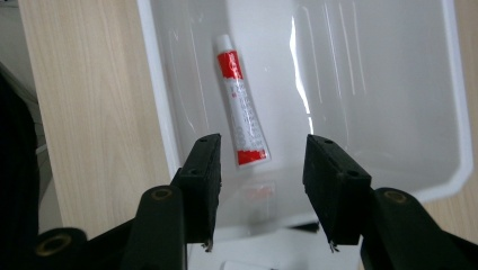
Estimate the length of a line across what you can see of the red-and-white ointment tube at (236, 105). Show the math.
Real size ≈ 13.4 cm
Edges: (216, 42), (254, 162)
Size in the image = √((254 − 216)² + (162 − 42)²) = 126 px
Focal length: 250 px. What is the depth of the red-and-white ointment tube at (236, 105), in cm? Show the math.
Distance from the camera = focal length × real size ÷ size in the image = 250 × 13.4 ÷ 126 = 26.6 cm
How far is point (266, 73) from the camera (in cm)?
26.7
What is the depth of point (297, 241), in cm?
27.8
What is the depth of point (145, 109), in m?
0.262
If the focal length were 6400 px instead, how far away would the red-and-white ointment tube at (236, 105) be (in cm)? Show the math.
Distance from the camera = focal length × real size ÷ size in the image = 6400 × 13.4 ÷ 126 = 680.6 cm
